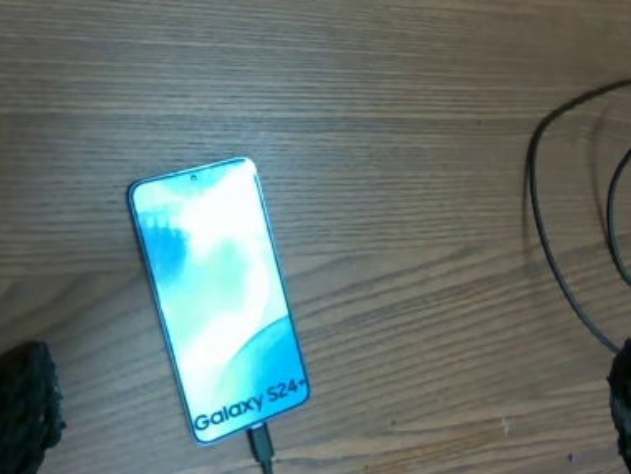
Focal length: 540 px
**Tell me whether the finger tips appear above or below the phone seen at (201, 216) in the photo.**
below

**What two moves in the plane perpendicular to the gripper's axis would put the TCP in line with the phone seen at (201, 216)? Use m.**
left by 0.068, then down by 0.085

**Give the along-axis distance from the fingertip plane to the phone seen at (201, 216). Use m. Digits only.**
0.203

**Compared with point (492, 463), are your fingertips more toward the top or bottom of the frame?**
top

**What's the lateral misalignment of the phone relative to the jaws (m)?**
left by 0.068

